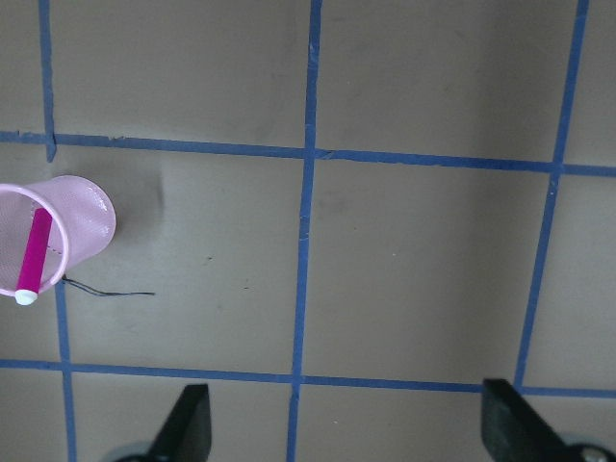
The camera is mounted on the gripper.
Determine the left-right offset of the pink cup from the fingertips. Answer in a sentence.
It comes to 209 millimeters to the left.
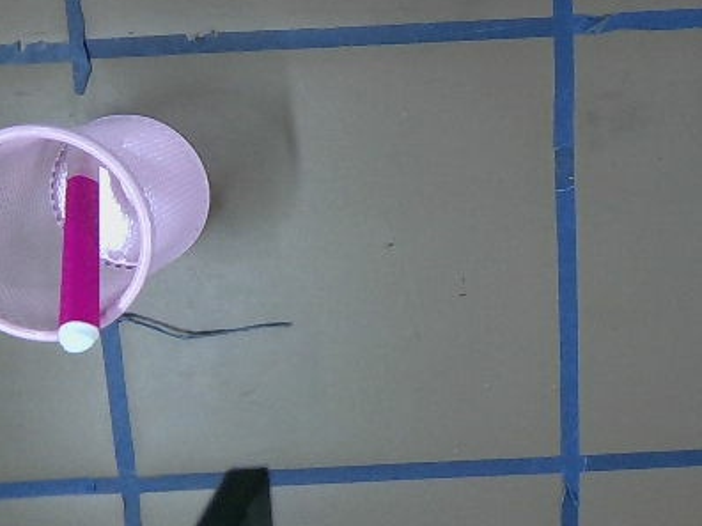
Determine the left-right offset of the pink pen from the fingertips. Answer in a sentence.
It comes to 164 millimeters to the left.
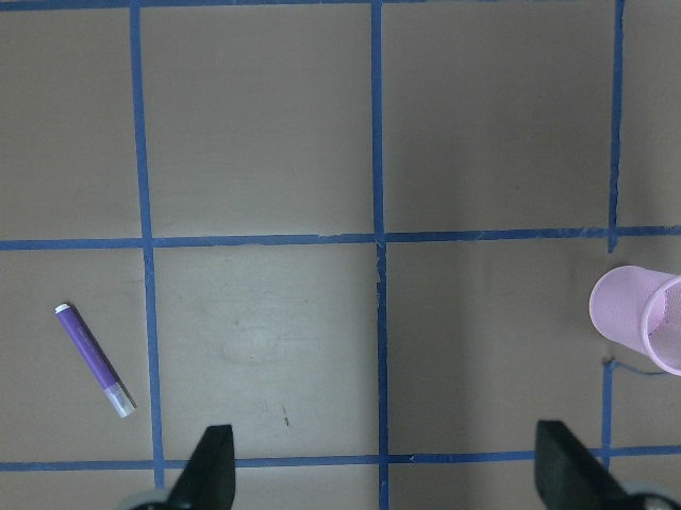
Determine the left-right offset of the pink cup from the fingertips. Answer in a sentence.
It comes to 244 millimeters to the right.
